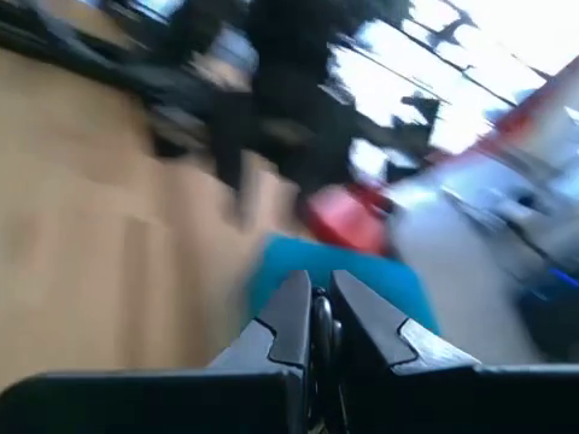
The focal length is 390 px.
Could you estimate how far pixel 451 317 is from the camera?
227.1cm

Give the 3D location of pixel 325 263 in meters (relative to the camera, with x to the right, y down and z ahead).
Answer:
(0.046, 0.060, 0.507)

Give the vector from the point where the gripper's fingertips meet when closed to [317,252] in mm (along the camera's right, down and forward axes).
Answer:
(26, 26, 381)

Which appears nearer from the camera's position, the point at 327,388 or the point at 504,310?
the point at 327,388

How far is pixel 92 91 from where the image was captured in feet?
1.720

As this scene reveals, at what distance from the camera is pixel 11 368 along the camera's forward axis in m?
0.299

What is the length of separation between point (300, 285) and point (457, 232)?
10.567 ft

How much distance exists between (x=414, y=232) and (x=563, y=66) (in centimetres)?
188.1

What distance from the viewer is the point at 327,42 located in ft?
0.730

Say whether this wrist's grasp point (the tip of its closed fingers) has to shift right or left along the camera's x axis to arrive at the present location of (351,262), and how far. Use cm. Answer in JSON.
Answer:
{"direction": "right", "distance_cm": 7.3}

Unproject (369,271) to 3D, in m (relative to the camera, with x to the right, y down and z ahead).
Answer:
(0.112, 0.077, 0.548)

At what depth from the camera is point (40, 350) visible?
1.040 ft

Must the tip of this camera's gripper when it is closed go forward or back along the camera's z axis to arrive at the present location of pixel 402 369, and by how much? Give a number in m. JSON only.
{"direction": "back", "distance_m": 0.052}

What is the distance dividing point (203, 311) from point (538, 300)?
2852 millimetres

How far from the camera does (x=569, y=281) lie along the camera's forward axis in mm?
2473

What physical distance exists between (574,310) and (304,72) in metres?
2.865

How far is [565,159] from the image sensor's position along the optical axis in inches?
128.91

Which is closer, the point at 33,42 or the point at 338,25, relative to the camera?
the point at 338,25

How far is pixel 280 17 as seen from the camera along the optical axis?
0.215 metres

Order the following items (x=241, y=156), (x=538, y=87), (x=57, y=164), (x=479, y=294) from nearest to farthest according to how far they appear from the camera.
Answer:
(x=241, y=156) → (x=57, y=164) → (x=479, y=294) → (x=538, y=87)

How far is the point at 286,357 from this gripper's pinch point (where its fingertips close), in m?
0.050

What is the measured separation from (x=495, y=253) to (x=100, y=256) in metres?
3.356

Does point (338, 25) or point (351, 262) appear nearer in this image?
point (338, 25)

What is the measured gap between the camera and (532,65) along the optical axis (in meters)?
3.103

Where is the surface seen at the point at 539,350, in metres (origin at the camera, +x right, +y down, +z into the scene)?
(1.610, 0.858, 2.505)

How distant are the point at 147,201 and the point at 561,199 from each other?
11.998ft

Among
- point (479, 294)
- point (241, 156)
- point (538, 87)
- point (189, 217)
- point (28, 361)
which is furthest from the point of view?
point (538, 87)
